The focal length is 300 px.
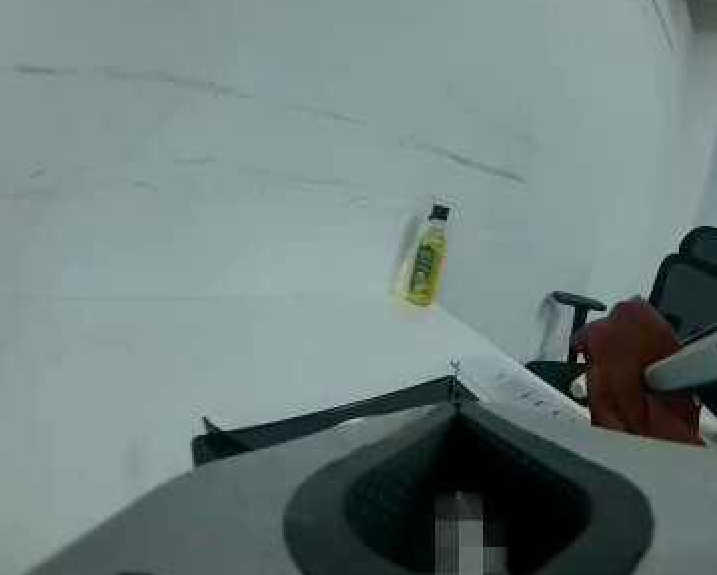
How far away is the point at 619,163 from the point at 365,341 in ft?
4.16

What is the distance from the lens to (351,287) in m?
0.62

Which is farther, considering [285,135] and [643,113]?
[643,113]

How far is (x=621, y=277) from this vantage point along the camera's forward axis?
1.38 meters

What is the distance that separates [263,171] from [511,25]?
62.1cm

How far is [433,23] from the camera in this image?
1.400ft

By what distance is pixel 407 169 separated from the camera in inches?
21.64

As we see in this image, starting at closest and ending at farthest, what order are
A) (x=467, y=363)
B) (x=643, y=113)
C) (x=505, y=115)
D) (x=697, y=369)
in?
(x=697, y=369) < (x=467, y=363) < (x=505, y=115) < (x=643, y=113)

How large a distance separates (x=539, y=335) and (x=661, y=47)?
1.59m

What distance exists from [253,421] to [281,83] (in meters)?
0.44

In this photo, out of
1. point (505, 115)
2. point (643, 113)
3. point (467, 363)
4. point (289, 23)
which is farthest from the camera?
point (643, 113)

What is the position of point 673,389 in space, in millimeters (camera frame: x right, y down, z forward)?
(218, 84, 138)

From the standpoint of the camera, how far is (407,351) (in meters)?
0.47

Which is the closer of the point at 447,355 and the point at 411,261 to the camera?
the point at 447,355

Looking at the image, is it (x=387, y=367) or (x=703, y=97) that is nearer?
(x=387, y=367)

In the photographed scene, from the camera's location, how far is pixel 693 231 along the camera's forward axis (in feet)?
2.23

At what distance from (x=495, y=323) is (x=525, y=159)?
51.5 cm

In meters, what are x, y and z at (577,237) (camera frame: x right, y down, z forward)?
(0.814, -0.181, 0.926)

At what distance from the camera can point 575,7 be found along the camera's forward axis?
0.49m

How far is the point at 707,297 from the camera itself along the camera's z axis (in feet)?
2.09

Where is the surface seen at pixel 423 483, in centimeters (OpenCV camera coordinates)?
(1.6, 5.9, 8.2)

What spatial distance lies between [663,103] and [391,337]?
1.88m

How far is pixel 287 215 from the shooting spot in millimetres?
503
